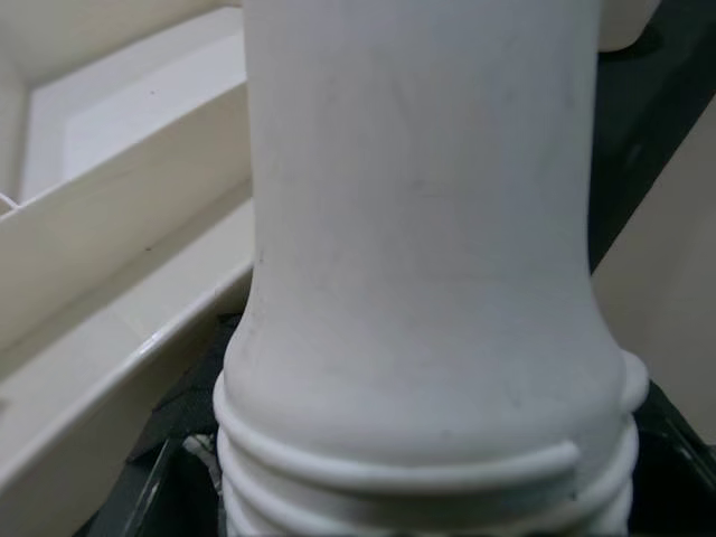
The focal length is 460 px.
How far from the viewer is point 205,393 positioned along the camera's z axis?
68 millimetres

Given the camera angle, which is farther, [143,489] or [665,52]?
[665,52]

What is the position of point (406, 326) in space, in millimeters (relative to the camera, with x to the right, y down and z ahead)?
(5, 6, 55)

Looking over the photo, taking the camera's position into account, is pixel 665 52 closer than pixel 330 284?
No

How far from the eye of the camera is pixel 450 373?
0.055 metres

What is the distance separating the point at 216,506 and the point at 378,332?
0.035 metres

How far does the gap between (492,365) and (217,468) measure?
4.0cm

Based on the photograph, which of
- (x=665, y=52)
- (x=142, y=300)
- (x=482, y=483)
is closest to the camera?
(x=482, y=483)

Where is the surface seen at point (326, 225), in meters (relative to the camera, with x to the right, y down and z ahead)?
(-0.005, -0.006, 0.057)

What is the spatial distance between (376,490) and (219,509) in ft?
0.082

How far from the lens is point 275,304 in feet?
0.199

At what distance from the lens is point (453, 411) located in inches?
2.13

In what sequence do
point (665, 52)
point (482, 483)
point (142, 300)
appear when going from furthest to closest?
1. point (665, 52)
2. point (142, 300)
3. point (482, 483)

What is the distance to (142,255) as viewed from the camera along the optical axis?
13.6cm

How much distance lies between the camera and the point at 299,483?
5.5 cm

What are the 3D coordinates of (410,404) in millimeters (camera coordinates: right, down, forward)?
(6, 16, 54)

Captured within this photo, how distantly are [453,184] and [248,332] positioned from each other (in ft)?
0.112

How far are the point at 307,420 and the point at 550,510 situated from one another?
0.031 meters

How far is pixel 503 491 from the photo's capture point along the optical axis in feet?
0.176

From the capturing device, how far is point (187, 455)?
6.2 cm

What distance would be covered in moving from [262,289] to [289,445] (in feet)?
0.067

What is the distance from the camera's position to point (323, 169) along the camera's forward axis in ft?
0.185

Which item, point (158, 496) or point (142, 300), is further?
point (142, 300)
